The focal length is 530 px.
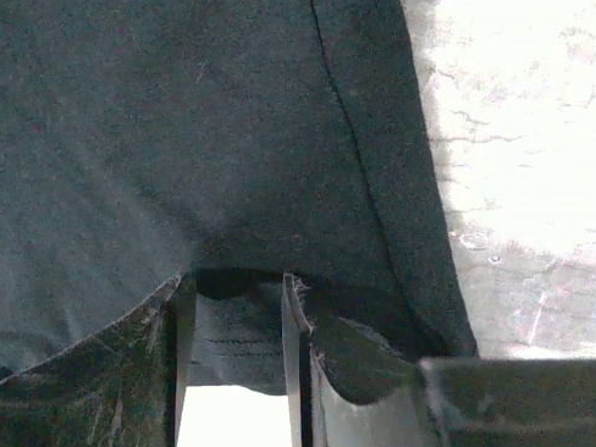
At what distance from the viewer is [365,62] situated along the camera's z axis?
0.111 m

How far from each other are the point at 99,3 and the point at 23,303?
115mm

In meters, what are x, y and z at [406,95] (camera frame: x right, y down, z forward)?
(0.023, -0.027, 0.113)

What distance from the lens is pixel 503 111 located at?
111 mm

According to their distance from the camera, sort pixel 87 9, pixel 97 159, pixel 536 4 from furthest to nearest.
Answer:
1. pixel 97 159
2. pixel 87 9
3. pixel 536 4

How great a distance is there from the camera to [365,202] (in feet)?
0.420

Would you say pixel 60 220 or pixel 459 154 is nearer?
pixel 459 154

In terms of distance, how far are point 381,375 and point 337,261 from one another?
6.1 centimetres

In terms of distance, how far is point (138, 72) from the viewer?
12.7cm

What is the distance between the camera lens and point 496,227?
12.5cm

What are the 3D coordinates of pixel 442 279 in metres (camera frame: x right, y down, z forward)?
(0.035, 0.014, 0.133)

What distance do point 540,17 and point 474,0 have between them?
0.040ft

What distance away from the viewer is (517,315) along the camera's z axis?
0.446 feet

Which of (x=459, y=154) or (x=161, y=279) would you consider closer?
(x=459, y=154)

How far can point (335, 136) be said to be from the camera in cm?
12.1

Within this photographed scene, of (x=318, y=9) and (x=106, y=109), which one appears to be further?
(x=106, y=109)

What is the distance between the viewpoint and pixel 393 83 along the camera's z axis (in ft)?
0.369

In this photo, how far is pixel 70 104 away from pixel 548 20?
4.48 inches

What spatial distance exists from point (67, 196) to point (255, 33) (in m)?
0.079

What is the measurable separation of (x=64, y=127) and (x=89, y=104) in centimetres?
1.3

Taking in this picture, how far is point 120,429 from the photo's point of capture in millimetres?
72

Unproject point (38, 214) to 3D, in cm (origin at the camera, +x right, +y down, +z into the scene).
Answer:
(-8.2, -0.3, 16.1)

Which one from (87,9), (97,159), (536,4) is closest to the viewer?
(536,4)
